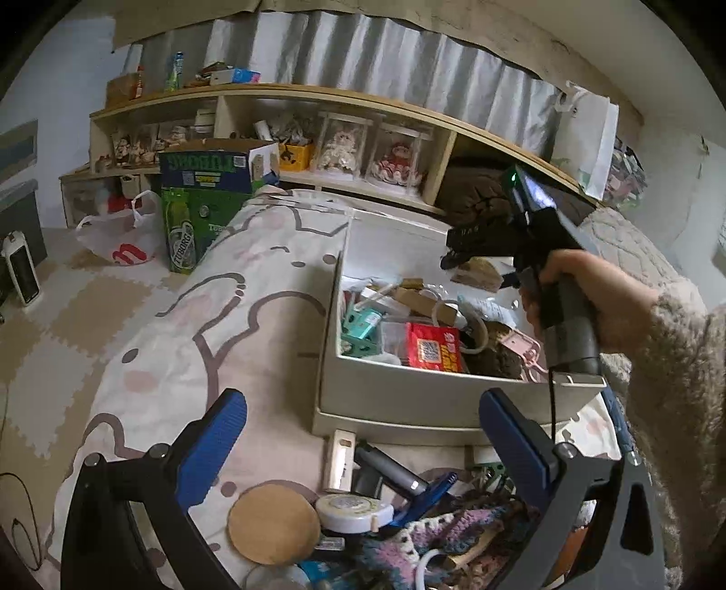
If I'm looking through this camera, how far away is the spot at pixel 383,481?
I'd estimate 213 mm.
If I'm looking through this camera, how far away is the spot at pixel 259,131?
I'd estimate 715 mm.
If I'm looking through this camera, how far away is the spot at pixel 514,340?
I'd estimate 326 mm.
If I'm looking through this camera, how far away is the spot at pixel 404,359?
I'd estimate 267 mm.
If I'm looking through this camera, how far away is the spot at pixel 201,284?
I'd estimate 339 mm.
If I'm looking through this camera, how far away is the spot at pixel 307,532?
I'd estimate 142 mm.
